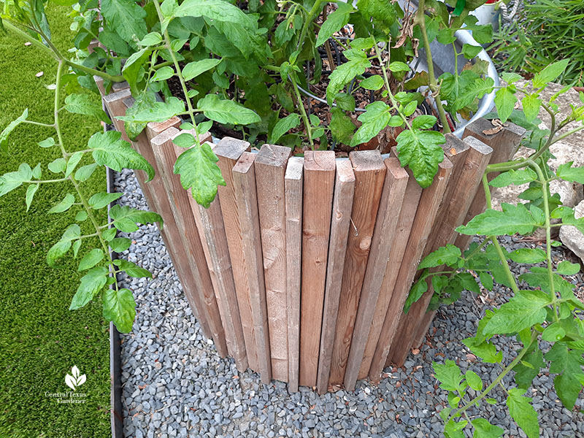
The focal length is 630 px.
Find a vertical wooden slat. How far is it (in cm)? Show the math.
Pixel: (160, 202)
Edge pixels: (120, 90), (208, 336)
Size in pixels = sqrt((208 - 120)**2 + (336 - 90)**2) = 261 px
Real size ~ 44.1 cm
Distance = focal length * real size / size in pixels = 630 * 44.1 / 261 = 106.4 cm
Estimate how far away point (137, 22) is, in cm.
84.7
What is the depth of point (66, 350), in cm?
138.0
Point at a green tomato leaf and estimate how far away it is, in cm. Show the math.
Pixel: (501, 222)
Edge pixels: (456, 228), (533, 217)
Size in pixels = sqrt((533 - 456)**2 + (228 - 217)**2) = 78 px
Real size ~ 10.0 cm
Distance = focal length * real size / size in pixels = 630 * 10.0 / 78 = 80.8 cm
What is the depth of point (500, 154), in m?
0.939
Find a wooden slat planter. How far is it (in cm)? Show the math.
Pixel: (311, 247)
Edge pixels: (168, 247), (466, 244)
Size in pixels = sqrt((466 - 168)**2 + (247 - 244)**2) = 298 px
Real size ~ 46.8 cm
Distance = focal length * real size / size in pixels = 630 * 46.8 / 298 = 98.9 cm
